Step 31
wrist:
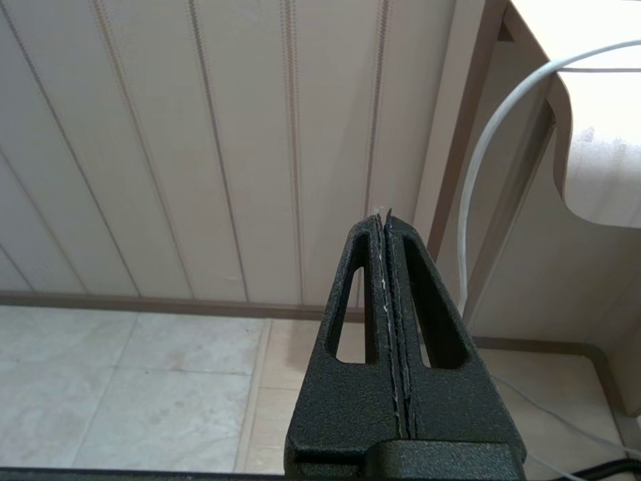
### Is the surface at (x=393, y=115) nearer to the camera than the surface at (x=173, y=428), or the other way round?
The surface at (x=393, y=115).

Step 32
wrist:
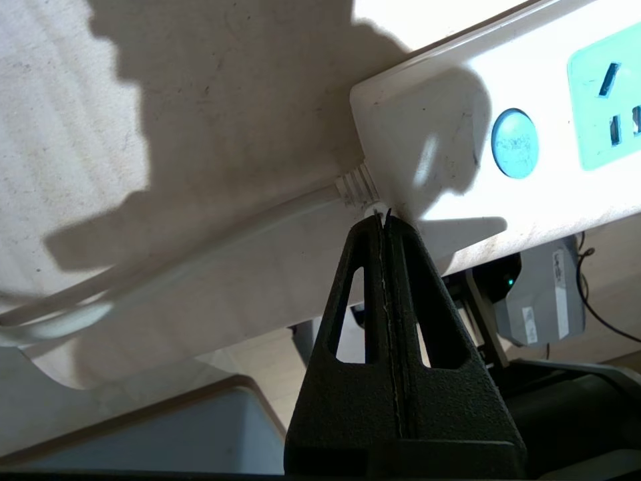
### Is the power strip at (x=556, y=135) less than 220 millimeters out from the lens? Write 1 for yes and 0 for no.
1

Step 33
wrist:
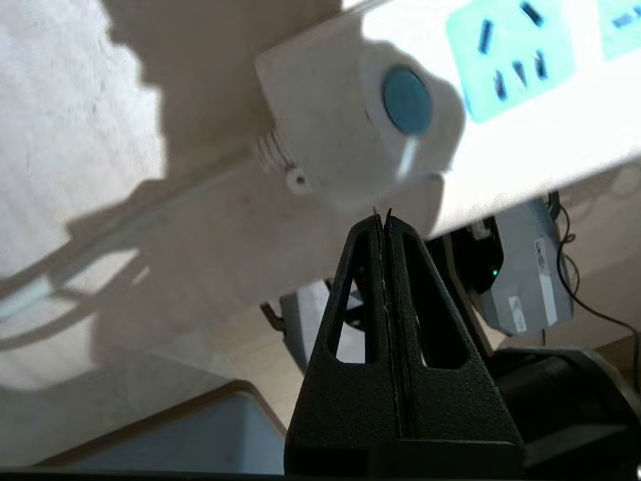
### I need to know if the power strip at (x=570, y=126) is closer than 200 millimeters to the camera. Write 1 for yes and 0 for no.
1

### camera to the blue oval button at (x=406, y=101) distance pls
132 millimeters.

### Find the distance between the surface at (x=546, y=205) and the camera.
770 millimeters.

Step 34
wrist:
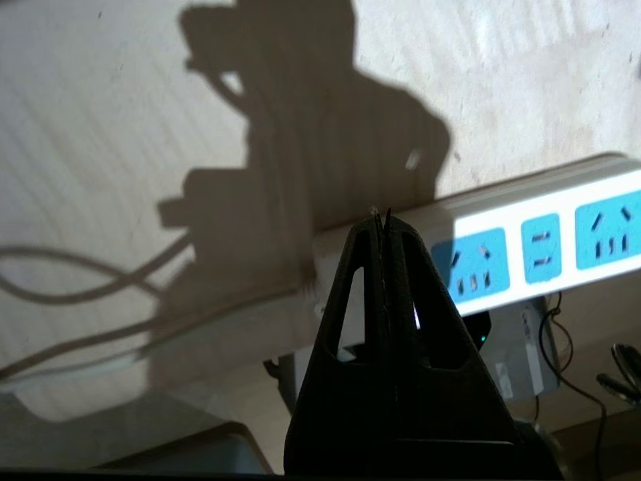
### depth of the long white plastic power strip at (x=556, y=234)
195 millimeters.

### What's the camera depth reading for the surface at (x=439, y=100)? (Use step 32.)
118 millimeters.

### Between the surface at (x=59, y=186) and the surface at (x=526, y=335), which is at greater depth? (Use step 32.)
The surface at (x=526, y=335).

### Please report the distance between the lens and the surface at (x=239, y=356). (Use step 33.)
1125 millimeters.

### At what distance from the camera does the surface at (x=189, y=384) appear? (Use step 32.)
1142 millimeters.

